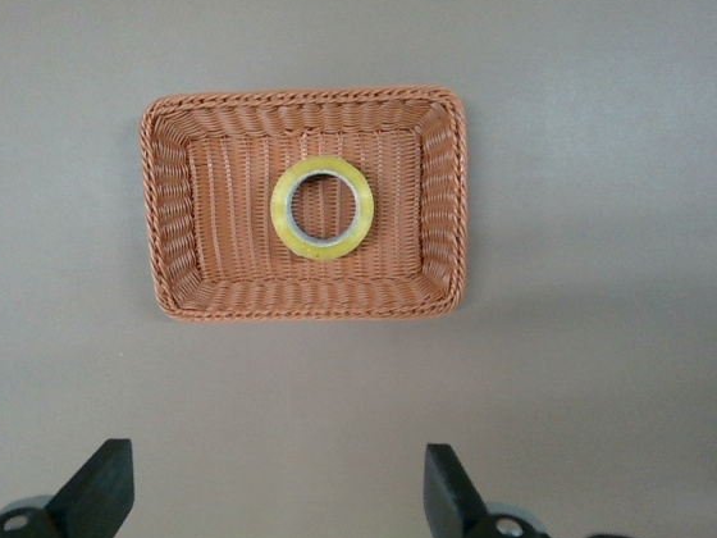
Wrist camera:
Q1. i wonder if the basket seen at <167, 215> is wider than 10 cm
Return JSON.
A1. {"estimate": true}

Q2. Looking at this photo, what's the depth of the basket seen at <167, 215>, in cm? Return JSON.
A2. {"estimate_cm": 56.6}

